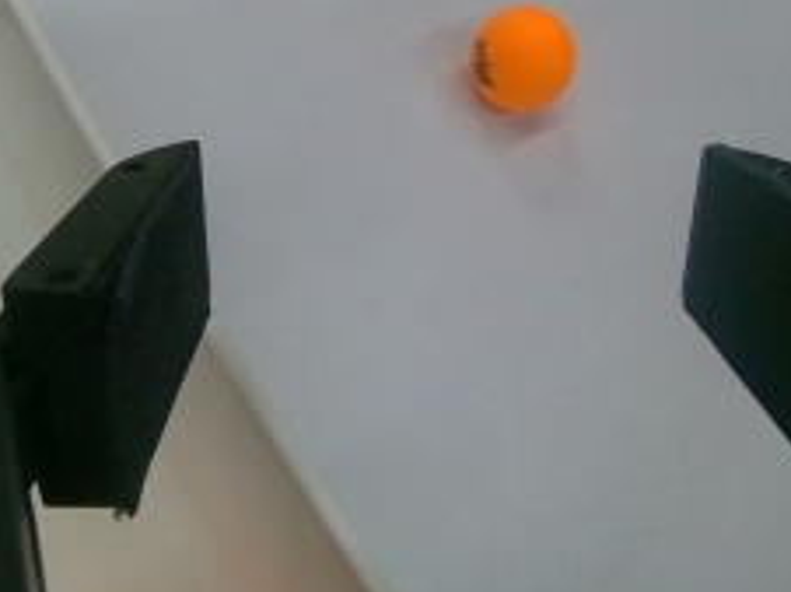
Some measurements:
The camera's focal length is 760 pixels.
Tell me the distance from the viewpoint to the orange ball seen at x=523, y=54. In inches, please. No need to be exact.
Its depth is about 11in.
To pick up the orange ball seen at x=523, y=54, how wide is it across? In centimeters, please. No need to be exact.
Somewhere near 4cm.
